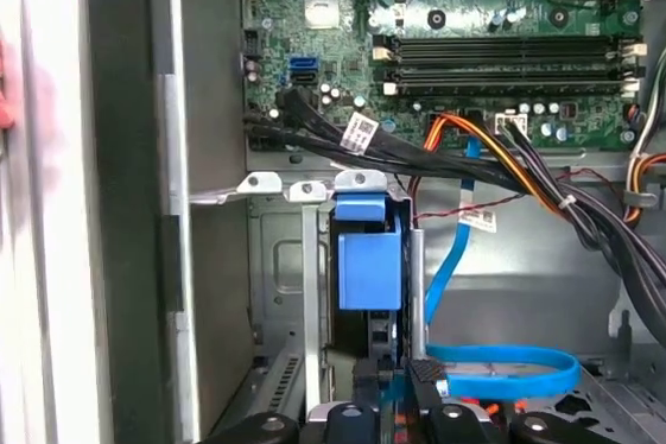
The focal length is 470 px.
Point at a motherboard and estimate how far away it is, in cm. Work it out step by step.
Location: (411, 16)
Endpoints: (245, 30), (639, 30)
Apparent size = 639 - 245 = 394 px
Actual size ≈ 24.5 cm
Depth = focal length * actual size / apparent size = 470 * 24.5 / 394 = 29.2 cm
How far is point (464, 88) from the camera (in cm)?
27.9
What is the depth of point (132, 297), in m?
0.15
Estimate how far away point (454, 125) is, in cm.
26.7
